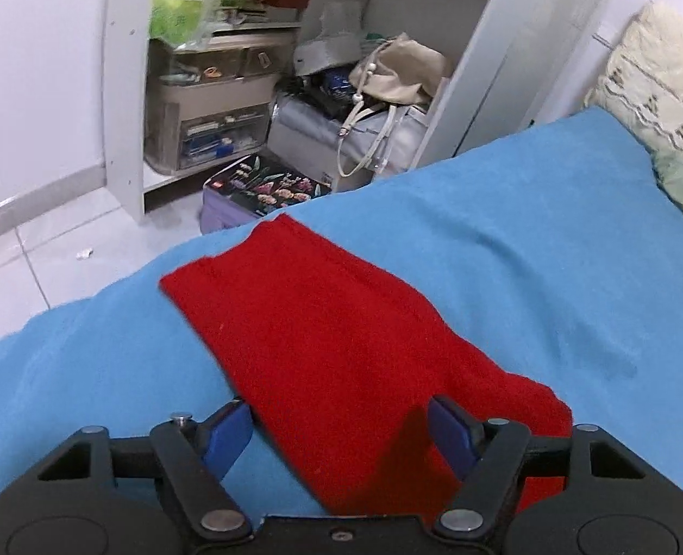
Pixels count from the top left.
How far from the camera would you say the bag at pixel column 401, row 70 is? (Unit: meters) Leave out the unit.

0.671

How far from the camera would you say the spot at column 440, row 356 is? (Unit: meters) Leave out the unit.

0.173

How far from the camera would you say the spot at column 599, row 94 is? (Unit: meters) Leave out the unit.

1.125

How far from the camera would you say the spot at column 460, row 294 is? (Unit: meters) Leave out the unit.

0.225

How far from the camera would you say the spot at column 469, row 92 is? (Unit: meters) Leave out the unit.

0.697

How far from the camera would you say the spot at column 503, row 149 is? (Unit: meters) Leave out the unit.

0.400

